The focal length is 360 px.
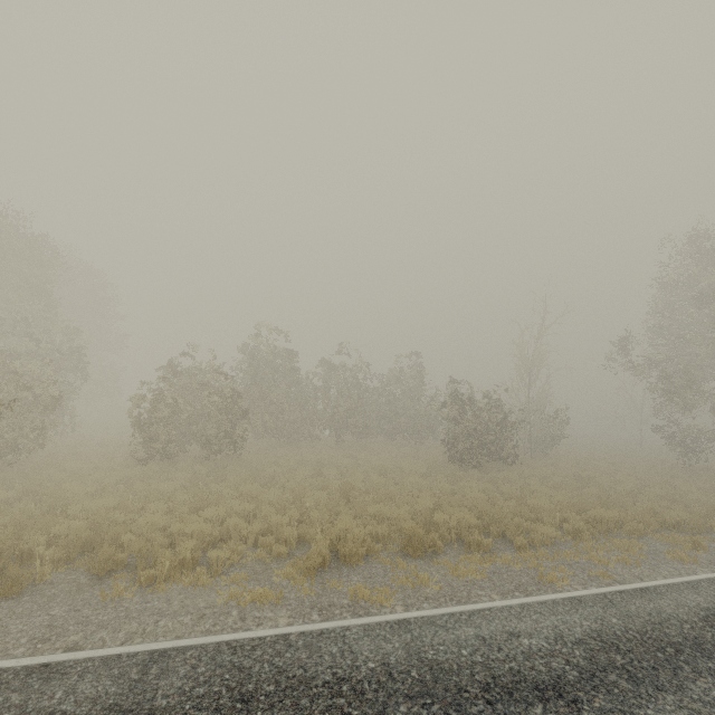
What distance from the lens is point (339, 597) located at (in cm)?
652

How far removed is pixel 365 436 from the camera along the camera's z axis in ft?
84.9

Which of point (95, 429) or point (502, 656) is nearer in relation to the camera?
point (502, 656)

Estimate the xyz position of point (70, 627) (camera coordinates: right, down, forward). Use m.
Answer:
(-4.26, 4.01, 5.31)

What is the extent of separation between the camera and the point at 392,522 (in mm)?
10203

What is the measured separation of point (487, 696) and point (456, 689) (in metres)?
0.35

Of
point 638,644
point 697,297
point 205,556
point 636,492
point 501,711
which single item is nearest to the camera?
point 501,711

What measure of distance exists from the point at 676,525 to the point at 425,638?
37.1 feet

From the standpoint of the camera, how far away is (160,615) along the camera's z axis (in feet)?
18.8

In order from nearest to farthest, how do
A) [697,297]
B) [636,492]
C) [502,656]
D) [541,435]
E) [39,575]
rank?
1. [502,656]
2. [39,575]
3. [636,492]
4. [697,297]
5. [541,435]

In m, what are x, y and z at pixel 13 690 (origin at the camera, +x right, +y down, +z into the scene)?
(-3.80, 3.69, 3.96)

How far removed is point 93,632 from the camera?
5219mm

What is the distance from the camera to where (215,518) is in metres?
9.52

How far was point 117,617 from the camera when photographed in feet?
18.4

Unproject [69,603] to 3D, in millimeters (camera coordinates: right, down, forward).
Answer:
(-4721, 4043, 5867)

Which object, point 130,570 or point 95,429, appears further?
point 95,429

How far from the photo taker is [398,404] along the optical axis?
26.5 metres

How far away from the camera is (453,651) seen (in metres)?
4.95

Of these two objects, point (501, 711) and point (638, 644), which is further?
point (638, 644)

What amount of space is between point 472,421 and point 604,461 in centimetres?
1186

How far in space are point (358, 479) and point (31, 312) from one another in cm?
1958

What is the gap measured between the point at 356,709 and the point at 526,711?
190 cm
